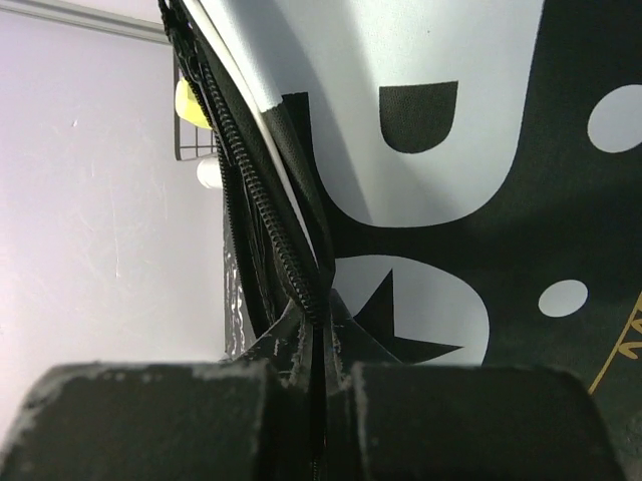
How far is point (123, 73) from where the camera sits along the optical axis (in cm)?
77.2

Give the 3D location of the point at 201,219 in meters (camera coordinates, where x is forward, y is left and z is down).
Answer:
(0.882, 0.278, -0.056)

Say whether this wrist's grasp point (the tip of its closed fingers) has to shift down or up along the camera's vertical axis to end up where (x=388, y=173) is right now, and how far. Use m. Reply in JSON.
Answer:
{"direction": "up", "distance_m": 0.048}

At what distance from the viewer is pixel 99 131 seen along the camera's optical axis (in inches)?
30.01

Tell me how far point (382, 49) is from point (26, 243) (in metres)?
0.823

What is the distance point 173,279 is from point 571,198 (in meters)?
0.826

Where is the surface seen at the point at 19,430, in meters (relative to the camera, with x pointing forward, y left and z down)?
(0.031, 0.025, 0.015)

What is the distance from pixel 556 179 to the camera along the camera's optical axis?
173 mm

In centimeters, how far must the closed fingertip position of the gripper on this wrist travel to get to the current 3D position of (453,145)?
8.0

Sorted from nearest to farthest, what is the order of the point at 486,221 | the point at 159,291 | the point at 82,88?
the point at 486,221 < the point at 82,88 < the point at 159,291

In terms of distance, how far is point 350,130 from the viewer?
0.143 meters

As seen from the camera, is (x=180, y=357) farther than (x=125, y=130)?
Yes

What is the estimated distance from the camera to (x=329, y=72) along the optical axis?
13.1cm

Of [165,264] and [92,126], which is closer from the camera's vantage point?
[92,126]

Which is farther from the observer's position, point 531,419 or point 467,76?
point 467,76

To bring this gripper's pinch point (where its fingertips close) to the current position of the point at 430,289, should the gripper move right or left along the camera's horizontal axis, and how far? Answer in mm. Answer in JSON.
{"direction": "right", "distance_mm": 51}

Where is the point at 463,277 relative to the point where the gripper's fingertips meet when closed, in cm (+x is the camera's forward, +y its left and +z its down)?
(3.7, -6.8, -0.4)

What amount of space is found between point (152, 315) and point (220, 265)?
0.180m

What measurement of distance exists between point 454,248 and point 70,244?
80.1 centimetres

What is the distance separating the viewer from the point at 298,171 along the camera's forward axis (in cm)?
11.0

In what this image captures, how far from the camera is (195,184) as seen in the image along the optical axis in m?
0.868

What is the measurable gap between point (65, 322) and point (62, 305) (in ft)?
0.115

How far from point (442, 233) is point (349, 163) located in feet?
0.186

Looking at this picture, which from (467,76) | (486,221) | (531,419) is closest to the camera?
(531,419)

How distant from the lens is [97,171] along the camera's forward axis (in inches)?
30.23

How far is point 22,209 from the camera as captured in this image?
712 millimetres

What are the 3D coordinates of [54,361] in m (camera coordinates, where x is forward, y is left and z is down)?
(0.764, 0.532, 0.229)
